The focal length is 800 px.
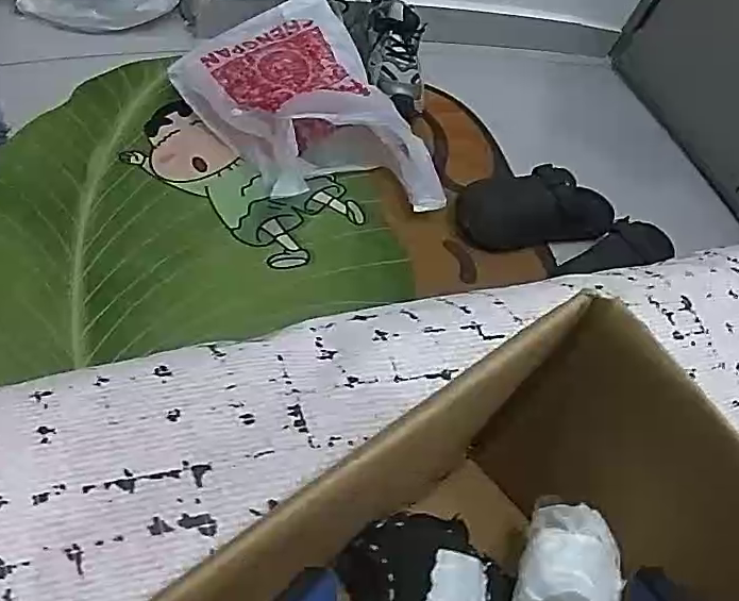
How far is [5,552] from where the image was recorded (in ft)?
0.667

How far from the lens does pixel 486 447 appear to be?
26.8 centimetres

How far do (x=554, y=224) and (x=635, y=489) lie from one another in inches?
34.19

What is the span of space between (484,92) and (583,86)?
264 millimetres

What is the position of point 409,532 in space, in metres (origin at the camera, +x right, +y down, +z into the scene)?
(0.011, 0.067, 0.224)

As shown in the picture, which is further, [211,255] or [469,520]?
[211,255]

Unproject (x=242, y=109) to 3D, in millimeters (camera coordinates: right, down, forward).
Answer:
(-163, -243, 976)

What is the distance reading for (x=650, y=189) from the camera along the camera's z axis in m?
1.333

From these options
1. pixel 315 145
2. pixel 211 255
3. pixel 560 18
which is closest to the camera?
pixel 211 255

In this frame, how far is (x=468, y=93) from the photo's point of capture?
1331 mm

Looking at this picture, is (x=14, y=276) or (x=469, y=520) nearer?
(x=469, y=520)

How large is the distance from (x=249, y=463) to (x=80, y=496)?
2.19 inches

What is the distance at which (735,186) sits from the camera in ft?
4.547

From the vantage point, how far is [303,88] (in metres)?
1.009

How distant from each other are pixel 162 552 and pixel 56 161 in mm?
819

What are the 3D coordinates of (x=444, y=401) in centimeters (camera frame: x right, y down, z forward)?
(1.7, 2.3, 17.8)

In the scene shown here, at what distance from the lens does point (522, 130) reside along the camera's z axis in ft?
4.310

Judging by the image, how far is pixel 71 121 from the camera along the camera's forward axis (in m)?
0.977

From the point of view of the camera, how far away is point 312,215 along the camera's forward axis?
977 mm

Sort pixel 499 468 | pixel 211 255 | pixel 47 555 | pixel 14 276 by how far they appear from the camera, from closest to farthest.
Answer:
1. pixel 47 555
2. pixel 499 468
3. pixel 14 276
4. pixel 211 255

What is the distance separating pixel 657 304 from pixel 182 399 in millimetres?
230

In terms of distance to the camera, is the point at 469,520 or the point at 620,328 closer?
the point at 620,328

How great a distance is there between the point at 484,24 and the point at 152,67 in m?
0.638
